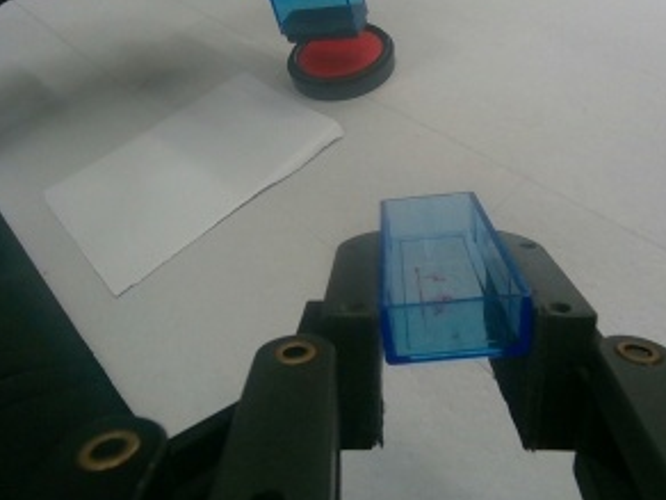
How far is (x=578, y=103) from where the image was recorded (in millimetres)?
259

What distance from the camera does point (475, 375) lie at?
186 mm

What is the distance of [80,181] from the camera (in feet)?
1.03

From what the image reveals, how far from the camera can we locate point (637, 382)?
60 millimetres

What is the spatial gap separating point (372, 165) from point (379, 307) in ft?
0.64

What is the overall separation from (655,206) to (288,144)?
0.19 metres

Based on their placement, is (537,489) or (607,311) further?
(607,311)

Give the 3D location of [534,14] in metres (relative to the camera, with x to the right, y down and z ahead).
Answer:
(0.136, -0.159, 0.318)

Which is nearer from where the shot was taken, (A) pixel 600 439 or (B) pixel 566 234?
(A) pixel 600 439

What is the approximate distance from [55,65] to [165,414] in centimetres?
32.4

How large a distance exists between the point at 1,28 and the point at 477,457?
52.2 centimetres

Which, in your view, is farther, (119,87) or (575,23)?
(119,87)

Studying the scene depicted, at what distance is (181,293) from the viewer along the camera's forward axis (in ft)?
0.80

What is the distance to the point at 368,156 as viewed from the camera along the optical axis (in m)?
0.27

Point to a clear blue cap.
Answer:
(448, 279)

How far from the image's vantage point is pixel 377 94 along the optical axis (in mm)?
302

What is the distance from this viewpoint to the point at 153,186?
296mm

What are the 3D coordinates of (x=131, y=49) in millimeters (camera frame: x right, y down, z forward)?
(-154, -155, 400)
